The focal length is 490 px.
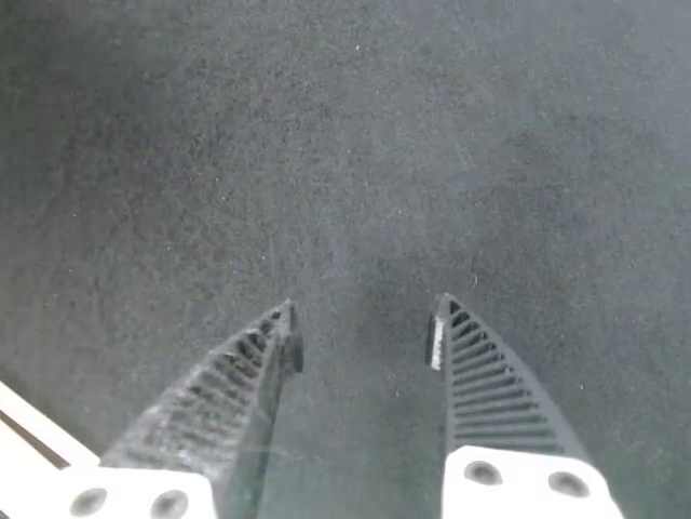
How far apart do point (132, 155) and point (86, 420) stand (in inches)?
3.70

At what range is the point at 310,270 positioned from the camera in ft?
0.60

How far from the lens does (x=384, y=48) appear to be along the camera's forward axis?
206mm

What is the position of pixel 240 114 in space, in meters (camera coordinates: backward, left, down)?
(-0.192, 0.039, -0.054)

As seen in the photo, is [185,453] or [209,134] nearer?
[185,453]

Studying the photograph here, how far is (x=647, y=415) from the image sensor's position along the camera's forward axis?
0.607 feet

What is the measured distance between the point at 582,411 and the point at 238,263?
0.14m

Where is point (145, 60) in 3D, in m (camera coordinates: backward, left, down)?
(-0.192, 0.076, -0.075)

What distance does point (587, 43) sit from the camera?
217 millimetres

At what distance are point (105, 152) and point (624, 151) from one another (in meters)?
0.21

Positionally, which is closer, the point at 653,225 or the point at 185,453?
the point at 185,453

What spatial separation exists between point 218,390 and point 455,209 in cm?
12.7

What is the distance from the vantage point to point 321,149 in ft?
0.63

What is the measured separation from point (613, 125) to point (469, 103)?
6.3 centimetres

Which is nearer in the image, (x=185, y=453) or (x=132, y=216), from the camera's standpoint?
(x=185, y=453)

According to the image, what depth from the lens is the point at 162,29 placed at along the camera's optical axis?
0.20m

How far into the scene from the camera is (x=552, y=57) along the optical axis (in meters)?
0.21

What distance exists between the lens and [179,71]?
0.19 metres

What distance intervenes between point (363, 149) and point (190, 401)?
0.13m

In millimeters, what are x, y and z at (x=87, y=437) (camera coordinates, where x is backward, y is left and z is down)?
(-162, 83, 61)

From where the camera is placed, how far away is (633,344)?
7.50 inches
